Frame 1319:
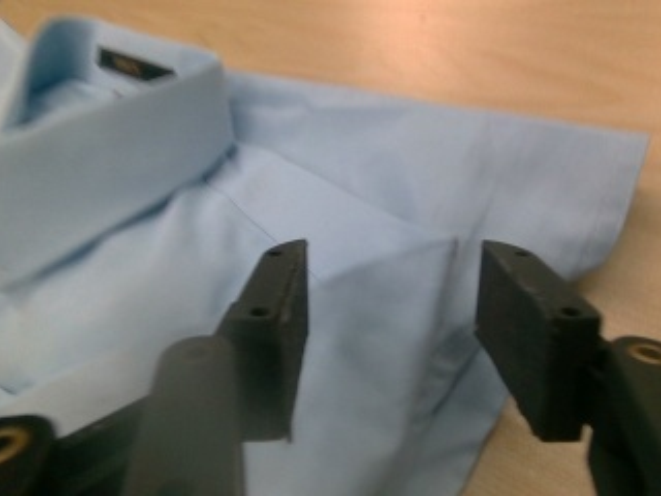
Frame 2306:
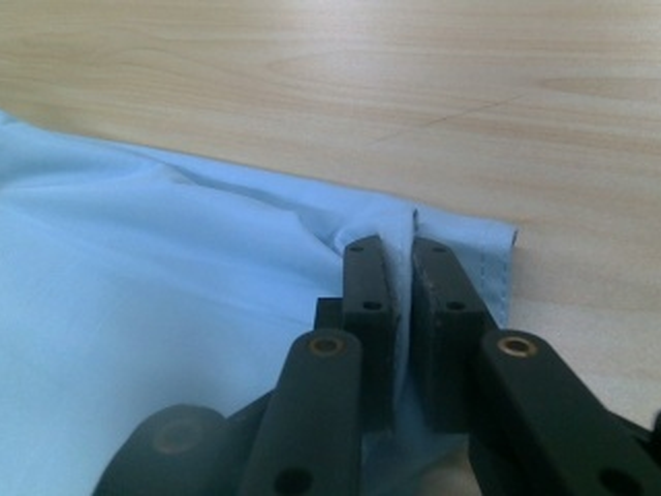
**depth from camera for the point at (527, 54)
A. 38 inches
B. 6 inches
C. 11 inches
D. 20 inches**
B

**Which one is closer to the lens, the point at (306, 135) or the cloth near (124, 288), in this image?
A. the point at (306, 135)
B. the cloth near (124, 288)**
B

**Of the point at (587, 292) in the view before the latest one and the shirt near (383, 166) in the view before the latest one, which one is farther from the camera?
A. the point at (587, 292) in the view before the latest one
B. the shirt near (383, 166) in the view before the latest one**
B

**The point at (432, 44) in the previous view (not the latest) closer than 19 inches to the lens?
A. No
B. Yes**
B

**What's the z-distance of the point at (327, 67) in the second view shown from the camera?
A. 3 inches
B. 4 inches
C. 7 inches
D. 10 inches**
C

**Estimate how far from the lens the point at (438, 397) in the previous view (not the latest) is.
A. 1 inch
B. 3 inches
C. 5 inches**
C

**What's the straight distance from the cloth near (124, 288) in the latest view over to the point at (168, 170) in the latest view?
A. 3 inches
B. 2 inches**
B

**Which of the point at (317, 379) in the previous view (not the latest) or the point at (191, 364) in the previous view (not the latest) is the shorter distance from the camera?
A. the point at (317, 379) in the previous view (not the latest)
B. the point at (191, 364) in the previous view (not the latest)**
B

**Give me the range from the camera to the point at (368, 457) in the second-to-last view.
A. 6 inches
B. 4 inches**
B

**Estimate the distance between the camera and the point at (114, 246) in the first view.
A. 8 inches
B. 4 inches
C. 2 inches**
A

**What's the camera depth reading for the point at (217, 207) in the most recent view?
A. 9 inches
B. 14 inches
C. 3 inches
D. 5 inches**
D

